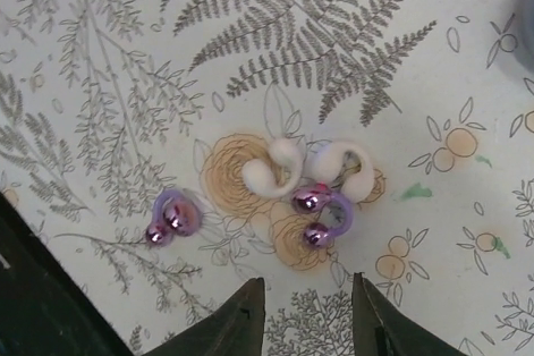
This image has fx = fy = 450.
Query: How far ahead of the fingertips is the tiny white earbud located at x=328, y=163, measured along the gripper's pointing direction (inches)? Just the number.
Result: 2.6
